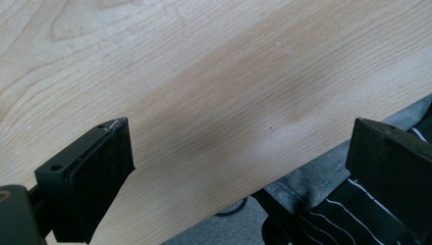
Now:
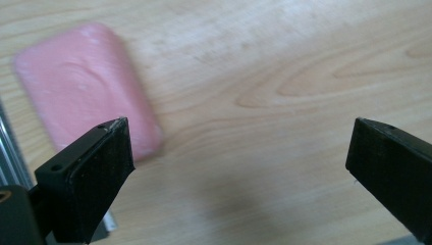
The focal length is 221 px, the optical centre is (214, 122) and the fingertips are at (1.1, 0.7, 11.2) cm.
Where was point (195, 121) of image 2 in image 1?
[12, 78]
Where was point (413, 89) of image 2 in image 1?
out of view
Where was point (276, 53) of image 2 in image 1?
out of view
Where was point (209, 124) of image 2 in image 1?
[29, 75]
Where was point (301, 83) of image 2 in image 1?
out of view
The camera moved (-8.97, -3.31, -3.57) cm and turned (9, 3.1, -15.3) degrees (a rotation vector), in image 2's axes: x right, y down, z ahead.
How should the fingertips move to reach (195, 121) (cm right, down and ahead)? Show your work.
Match in image 1: (12, 78)
Lens distortion: small
Corrected for the turn = (12, 78) rotated by (-9, -3.1, 15.3) degrees = (12, 58)
Disparity in x = 12 − 195 = -183 px
Pixels from centre = 12 − 214 = -202 px
Depth = (focal length × move right − pixels from centre × move ahead) / disparity = (221 × (-8.97) − (-202) × (-3.57)) / (-183) = (-1982.37 − 721.14) / (-183) = -2703.51 / (-183) = 14.8 cm
Right of the camera = (x − centre x) × depth / focal length = (195 − 214) × 14.8 / 221 = -1.3 cm
Down from the camera = (y − centre y) × depth / focal length = (121 − 122) × 14.8 / 221 = -0.1 cm
Offset = (right, down, depth) − fingertips = (-1.3, -0.1, 14.8) − (1.1, 0.7, 11.2) = (-2.4, -0.8, 3.6) cm
Between the fingers? no
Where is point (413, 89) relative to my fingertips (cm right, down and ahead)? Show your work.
Match in image 1: out of view, so can't triangulate
Depth ≈ 14.9 cm
Right of the camera = (x − centre x) × depth / focal length = (413 − 214) × 14.9 / 221 = 13.4 cm
Down from the camera = (y − centre y) × depth / focal length = (89 − 122) × 14.9 / 221 = -2.2 cm
Offset = (right, down, depth) − fingertips = (13.4, -2.2, 14.9) − (1.1, 0.7, 11.2) = (12.3, -2.9, 3.7) cm
Between the fingers? no
